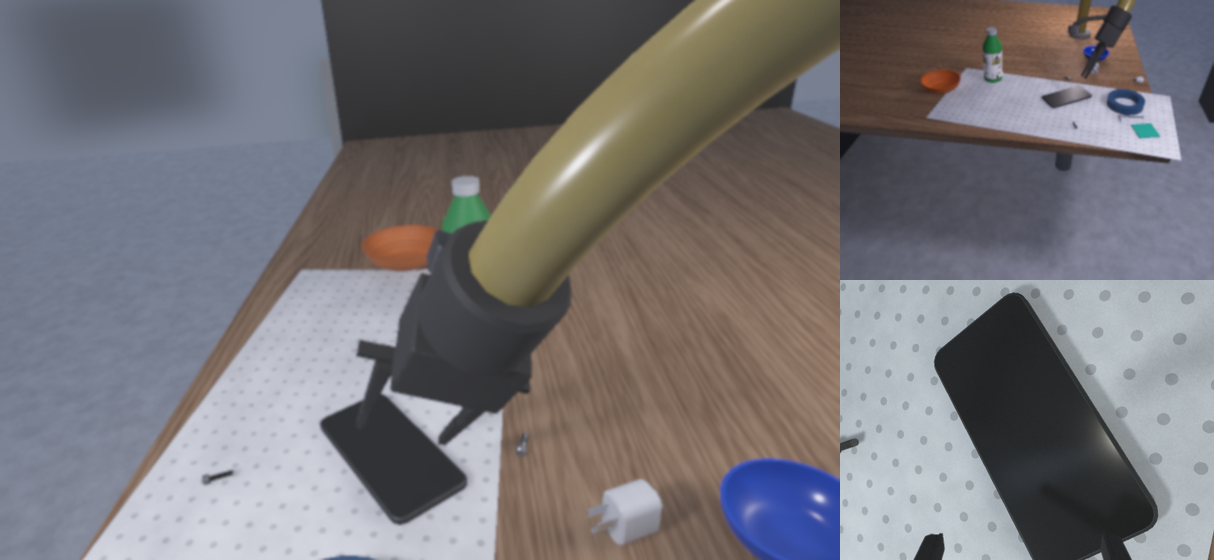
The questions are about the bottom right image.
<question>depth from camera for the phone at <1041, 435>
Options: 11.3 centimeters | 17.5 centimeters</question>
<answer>17.5 centimeters</answer>
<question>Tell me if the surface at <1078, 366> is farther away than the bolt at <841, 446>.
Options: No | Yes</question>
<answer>No</answer>
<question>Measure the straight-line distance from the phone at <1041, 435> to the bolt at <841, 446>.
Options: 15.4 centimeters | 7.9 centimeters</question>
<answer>15.4 centimeters</answer>
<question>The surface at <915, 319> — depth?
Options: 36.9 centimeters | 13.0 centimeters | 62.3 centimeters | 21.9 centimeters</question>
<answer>21.9 centimeters</answer>
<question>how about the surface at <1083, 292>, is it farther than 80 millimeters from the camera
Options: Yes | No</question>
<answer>Yes</answer>
